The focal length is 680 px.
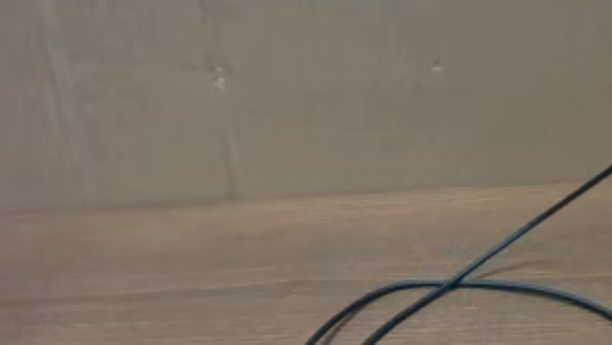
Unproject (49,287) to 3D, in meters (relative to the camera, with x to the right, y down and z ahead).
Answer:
(-0.193, 0.089, 0.549)

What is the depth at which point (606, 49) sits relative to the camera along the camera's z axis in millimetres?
561

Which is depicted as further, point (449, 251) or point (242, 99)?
point (242, 99)

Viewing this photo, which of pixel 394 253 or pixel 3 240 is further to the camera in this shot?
pixel 3 240

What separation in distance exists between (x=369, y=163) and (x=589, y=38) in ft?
0.729

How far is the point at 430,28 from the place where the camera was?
1.905 ft

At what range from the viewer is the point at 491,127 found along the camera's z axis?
0.601m

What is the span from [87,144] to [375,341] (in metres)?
0.370

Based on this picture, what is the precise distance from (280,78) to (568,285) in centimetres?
30.7

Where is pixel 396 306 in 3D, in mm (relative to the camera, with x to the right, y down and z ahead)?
(62, 91, 455)

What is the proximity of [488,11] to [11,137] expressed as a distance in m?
0.449

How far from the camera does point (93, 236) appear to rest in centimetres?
62.7

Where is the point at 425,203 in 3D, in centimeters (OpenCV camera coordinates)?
(10.8, 2.7, 60.2)

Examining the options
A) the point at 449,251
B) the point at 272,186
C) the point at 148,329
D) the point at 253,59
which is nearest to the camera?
the point at 148,329

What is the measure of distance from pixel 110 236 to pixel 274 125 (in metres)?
0.173

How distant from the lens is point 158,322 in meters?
0.480

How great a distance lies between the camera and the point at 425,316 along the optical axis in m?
0.437

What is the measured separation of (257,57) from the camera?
24.16 inches

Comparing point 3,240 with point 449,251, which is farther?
point 3,240

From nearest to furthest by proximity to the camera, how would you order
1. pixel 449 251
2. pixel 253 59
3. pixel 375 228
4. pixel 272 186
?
pixel 449 251 → pixel 375 228 → pixel 253 59 → pixel 272 186

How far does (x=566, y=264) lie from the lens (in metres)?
0.473

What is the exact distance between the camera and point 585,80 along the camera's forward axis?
0.573 metres

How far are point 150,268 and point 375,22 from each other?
27.4 cm
